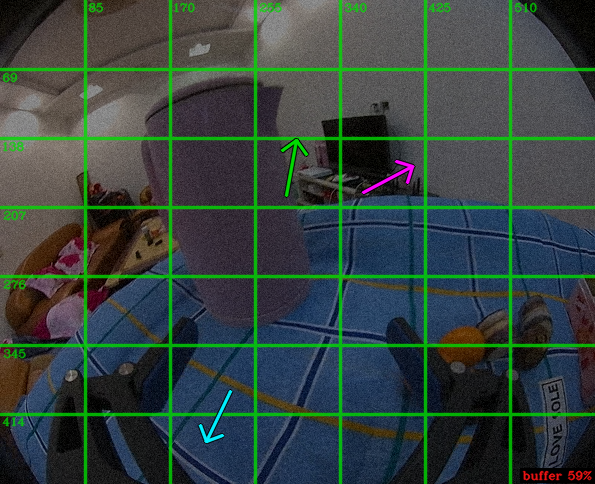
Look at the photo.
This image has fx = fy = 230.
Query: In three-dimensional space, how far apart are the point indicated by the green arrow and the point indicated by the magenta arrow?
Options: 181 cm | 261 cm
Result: 181 cm
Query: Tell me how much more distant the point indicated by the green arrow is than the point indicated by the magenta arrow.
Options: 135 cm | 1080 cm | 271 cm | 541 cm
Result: 135 cm
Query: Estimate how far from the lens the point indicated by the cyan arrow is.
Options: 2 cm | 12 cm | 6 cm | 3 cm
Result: 12 cm
